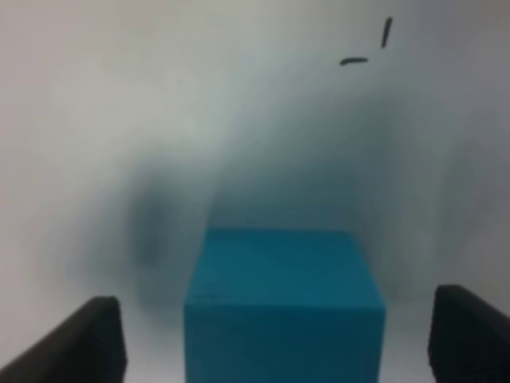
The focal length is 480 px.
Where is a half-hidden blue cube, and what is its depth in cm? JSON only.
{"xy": [283, 270], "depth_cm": 11.2}
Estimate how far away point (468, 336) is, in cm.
10.0
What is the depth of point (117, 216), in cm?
13.5
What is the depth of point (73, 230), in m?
0.136
